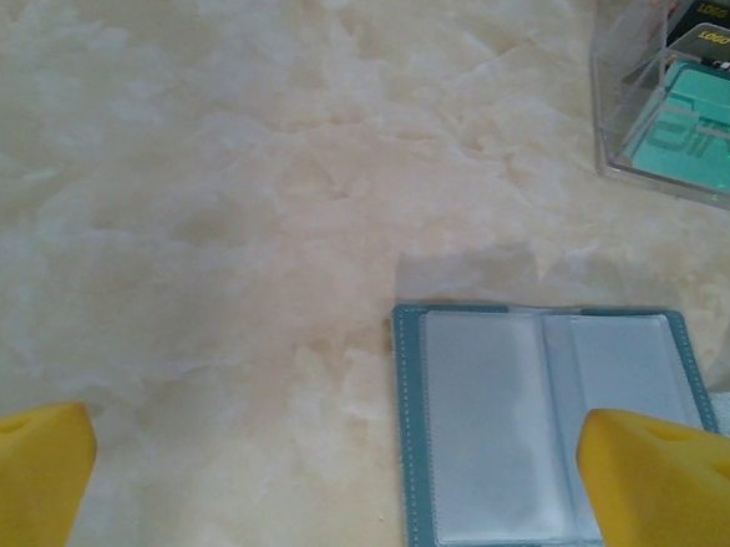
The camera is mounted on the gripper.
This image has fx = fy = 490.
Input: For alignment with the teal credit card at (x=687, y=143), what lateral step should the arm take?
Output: 19.6cm to the right
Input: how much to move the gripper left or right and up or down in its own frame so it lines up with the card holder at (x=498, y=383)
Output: 7.3cm to the right / 7.5cm down
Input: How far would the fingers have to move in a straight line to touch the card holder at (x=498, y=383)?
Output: Around 14.6cm
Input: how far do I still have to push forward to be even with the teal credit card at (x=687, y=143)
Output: Around 20.2cm
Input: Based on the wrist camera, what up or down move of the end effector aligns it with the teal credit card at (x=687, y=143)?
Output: 0.8cm up
